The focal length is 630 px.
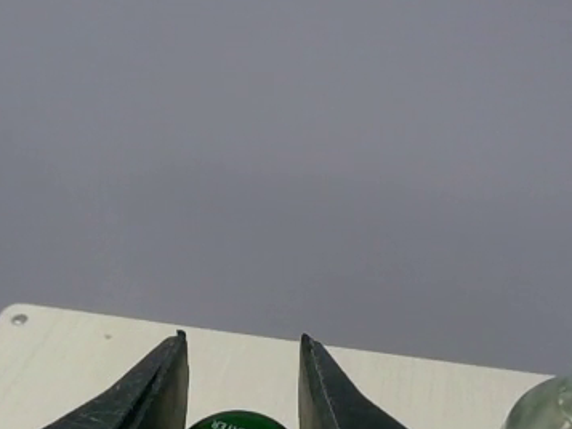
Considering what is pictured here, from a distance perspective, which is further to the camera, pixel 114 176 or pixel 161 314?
pixel 161 314

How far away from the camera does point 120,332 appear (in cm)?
47.3

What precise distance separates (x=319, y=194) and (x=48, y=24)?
10.48 inches

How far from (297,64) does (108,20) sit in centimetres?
15.7

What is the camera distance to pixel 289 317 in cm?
64.0

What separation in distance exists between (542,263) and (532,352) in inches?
4.05

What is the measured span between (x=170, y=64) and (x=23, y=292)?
34.9 centimetres

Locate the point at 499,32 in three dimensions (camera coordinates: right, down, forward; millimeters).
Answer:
(148, -126, 457)

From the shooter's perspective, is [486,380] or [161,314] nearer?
[486,380]

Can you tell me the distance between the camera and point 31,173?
617mm

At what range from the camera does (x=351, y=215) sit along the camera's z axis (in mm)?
561

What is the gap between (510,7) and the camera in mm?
447

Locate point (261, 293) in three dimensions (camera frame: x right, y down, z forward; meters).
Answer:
(-0.025, 0.080, 0.630)

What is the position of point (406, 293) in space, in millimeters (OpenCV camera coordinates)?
(112, 75, 591)

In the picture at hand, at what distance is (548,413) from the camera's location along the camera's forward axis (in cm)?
25.5

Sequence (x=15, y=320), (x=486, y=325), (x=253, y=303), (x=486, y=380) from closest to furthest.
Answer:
1. (x=486, y=380)
2. (x=15, y=320)
3. (x=486, y=325)
4. (x=253, y=303)

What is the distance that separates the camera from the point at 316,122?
522 mm

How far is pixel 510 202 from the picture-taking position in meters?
0.522

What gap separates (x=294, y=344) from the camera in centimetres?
46.1

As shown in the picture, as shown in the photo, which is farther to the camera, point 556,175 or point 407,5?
point 556,175

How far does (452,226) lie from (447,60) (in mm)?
144

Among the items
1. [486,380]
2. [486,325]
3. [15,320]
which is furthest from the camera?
[486,325]

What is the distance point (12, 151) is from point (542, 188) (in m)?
0.480
